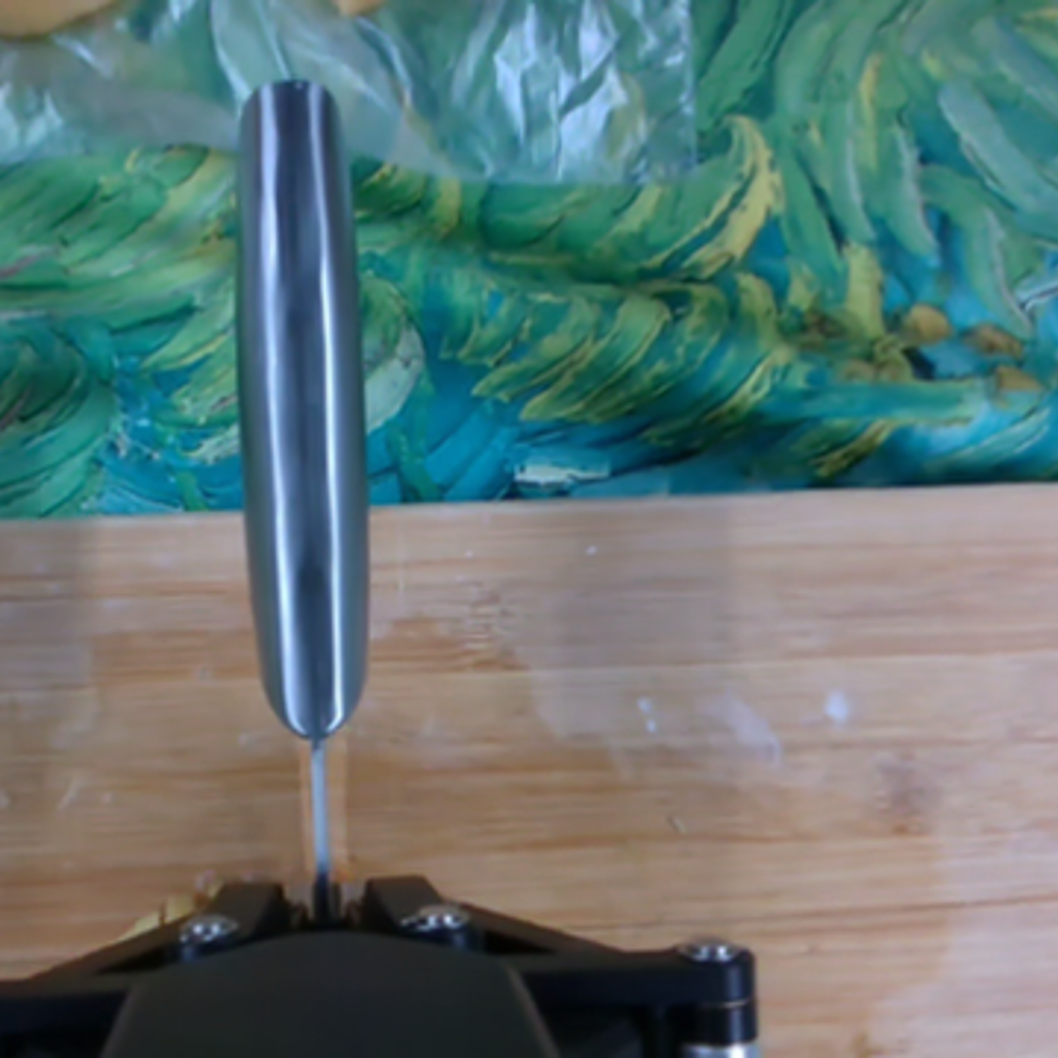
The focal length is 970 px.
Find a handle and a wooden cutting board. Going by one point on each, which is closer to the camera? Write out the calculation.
Handle: pixel (301, 312), depth ≈ 15.7 cm
Wooden cutting board: pixel (783, 721), depth ≈ 24.3 cm
Depths: 15.7 < 24.3
Answer: handle
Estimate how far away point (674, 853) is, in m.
0.24
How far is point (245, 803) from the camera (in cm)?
23.1
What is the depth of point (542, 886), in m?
0.24
